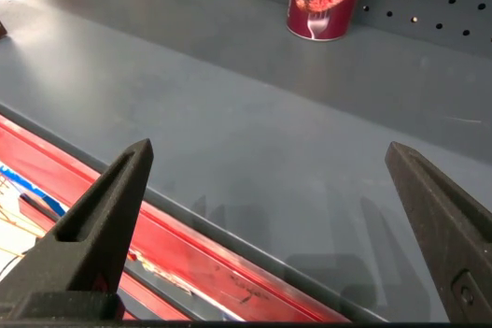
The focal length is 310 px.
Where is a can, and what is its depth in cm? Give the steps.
Position in the image: (320, 9)
Opposite edges: (288, 16), (351, 16)
Size in the image = 351 - 288 = 63 px
True size: about 6.2 cm
Distance = focal length * true size / size in the image = 310 * 6.2 / 63 = 30.5 cm
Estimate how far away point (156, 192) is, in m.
0.190
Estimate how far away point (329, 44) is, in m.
0.296
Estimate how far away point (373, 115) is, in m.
0.234
